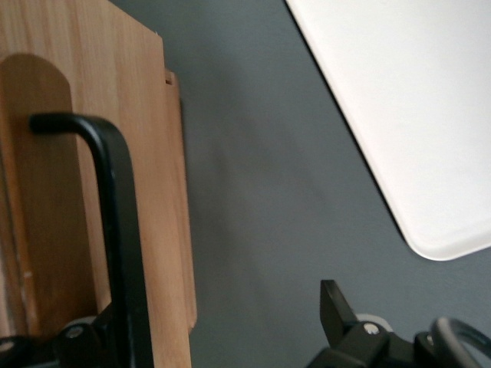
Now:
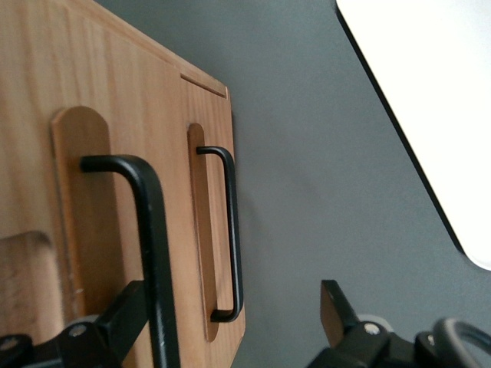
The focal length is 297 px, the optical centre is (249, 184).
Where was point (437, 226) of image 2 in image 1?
[383, 215]
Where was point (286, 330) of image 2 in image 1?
[237, 321]
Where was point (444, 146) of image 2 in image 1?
[390, 133]
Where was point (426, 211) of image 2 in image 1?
[372, 200]
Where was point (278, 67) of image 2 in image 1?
[225, 52]
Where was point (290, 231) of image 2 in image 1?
[239, 220]
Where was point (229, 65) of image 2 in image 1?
[175, 50]
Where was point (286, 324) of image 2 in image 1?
[237, 315]
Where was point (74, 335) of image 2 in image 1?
on the gripper
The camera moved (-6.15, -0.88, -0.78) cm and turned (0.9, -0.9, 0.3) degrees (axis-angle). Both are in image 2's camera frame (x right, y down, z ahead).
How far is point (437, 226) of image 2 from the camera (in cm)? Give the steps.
Match in image 1: (383, 215)
Lens distortion: small
Corrected for the turn = (383, 215) rotated by (-0.9, 0.9, -0.3) degrees = (389, 219)
Shift in x = 389 - 437 = -48 px
Pixels from centre = 389 - 249 = 140 px
Depth = (focal length · move right - pixels from centre · move ahead) / shift = (297 · (-6.15) - 140 · (-0.78)) / (-48) = (-1826.55 - (-109.2)) / (-48) = -1717.35 / (-48) = 35.8 cm
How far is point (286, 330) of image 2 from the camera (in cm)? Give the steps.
Match in image 1: (237, 321)
Lens distortion: small
Corrected for the turn = (237, 321) rotated by (-0.9, 0.9, -0.3) degrees = (242, 327)
Shift in x = 242 - 286 = -44 px
Pixels from centre = 242 - 249 = -7 px
Depth = (focal length · move right - pixels from centre · move ahead) / shift = (297 · (-6.15) - (-7) · (-0.78)) / (-44) = (-1826.55 - 5.46) / (-44) = -1832.01 / (-44) = 41.6 cm
